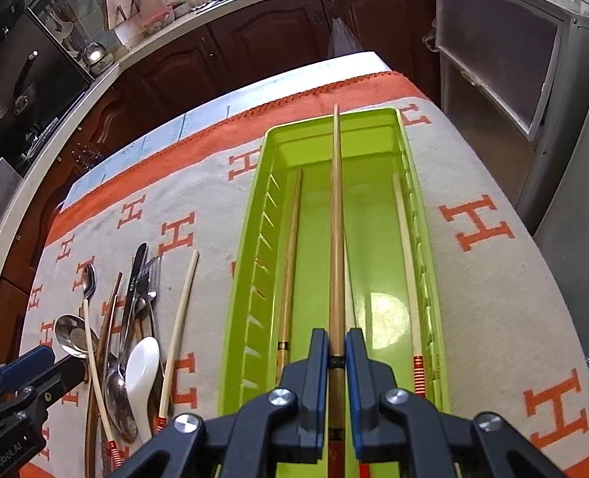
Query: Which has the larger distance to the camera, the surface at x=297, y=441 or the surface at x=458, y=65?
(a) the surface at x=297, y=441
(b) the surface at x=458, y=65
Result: b
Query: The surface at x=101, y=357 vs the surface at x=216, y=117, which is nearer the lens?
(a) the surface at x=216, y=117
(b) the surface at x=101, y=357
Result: b
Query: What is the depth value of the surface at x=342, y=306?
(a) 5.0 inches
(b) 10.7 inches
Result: a
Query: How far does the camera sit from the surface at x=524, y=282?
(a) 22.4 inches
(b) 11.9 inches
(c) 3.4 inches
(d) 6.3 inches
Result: d
